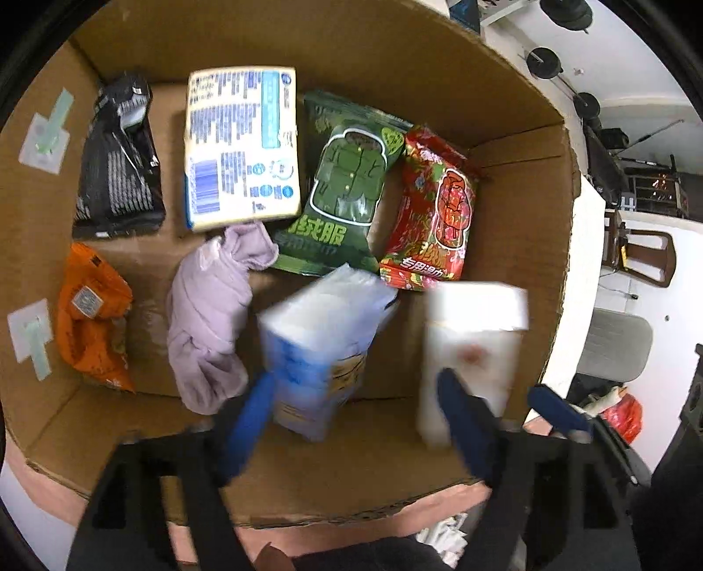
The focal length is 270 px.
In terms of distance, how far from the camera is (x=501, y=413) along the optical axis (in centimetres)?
16.0

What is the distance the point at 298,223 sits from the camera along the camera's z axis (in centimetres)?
13.2

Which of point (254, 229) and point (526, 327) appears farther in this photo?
point (526, 327)

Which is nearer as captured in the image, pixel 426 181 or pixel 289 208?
pixel 289 208

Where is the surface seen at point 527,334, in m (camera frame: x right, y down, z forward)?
(0.117, 0.024, 0.153)

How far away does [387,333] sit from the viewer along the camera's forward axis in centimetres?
20.8

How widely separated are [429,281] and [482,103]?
5.32 inches

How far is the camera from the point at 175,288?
12.5 centimetres

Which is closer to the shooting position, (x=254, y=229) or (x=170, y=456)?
(x=170, y=456)

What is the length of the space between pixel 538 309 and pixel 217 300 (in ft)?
0.64

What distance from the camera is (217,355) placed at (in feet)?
0.43

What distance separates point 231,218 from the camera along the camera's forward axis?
0.387ft

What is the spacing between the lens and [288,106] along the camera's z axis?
11.3cm

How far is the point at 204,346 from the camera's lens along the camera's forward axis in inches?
5.05

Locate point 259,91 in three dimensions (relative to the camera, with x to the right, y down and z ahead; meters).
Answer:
(-0.050, -0.108, 0.103)

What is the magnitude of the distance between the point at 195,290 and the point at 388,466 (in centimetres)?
15.0

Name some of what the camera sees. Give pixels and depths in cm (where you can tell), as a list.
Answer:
- black pouch [117, 162]
- blue tissue pack [320, 346]
- white carton [475, 346]
- orange pouch [92, 316]
- bundled lilac cloth [211, 316]: 12.7 cm
- green packet [346, 188]: 13.3 cm

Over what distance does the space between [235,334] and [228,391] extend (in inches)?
1.31
